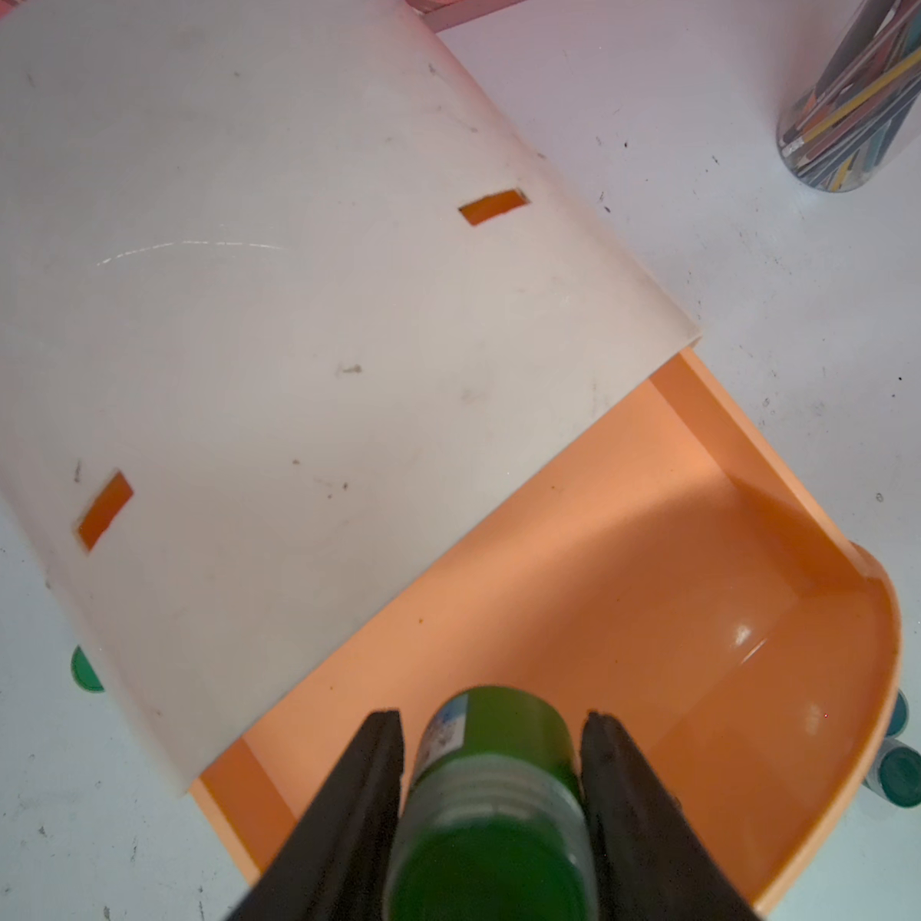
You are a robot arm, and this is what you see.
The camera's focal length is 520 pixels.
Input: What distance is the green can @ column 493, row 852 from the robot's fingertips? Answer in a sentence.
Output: From the end effector fingertips to the green can @ column 493, row 852 it is 2.5 cm.
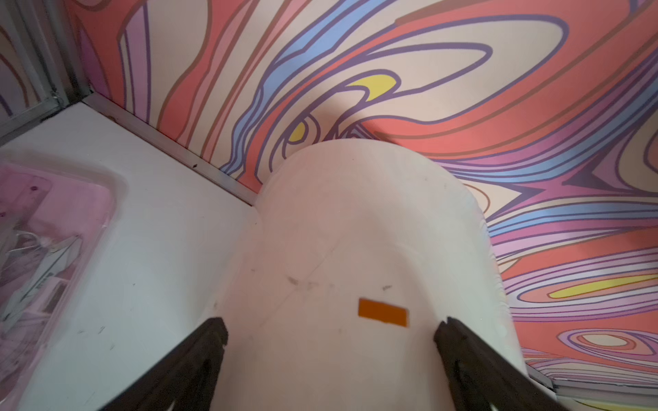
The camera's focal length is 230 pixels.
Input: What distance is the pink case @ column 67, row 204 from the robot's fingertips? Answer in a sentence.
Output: From the end effector fingertips to the pink case @ column 67, row 204 it is 29.9 cm.
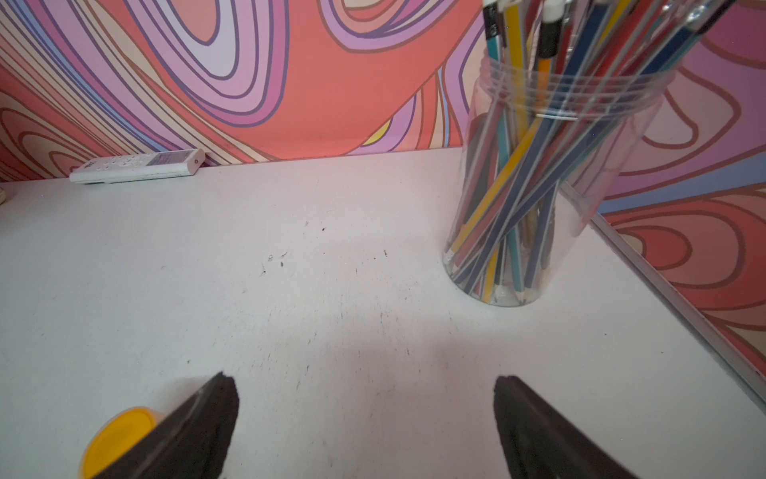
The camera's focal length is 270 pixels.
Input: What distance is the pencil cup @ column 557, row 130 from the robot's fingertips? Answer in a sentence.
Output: From the end effector fingertips to the pencil cup @ column 557, row 130 it is 13.4 cm.
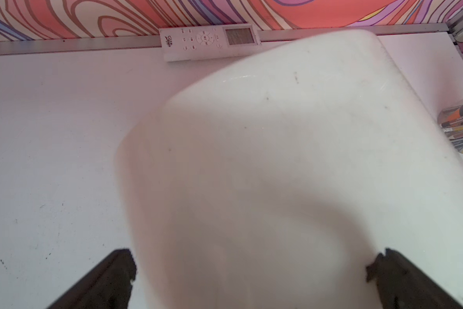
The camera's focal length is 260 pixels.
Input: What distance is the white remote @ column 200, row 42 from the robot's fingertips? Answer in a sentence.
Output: From the end effector fingertips to the white remote @ column 200, row 42 it is 34.8 cm.
